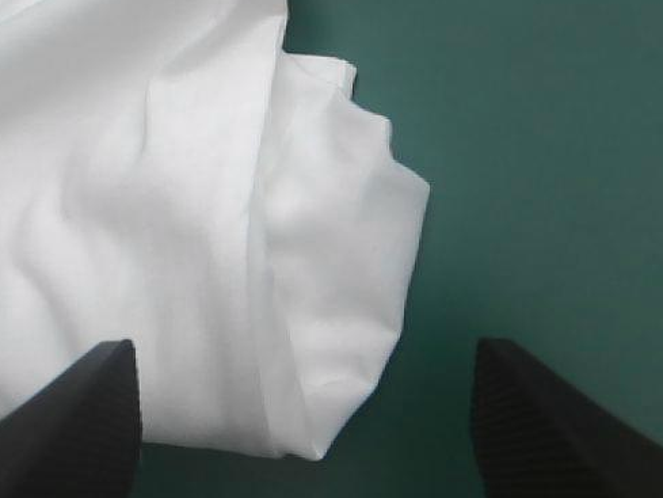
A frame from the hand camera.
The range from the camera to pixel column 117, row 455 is 109 millimeters.
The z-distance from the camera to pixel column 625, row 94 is 208 millimeters.
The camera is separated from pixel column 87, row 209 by 206 millimeters.
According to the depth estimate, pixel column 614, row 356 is 202 millimeters from the camera.
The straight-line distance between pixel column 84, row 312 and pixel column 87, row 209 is 33 millimeters.
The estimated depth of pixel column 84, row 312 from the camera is 210 millimeters.
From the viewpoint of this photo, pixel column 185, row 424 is 198 millimeters away.
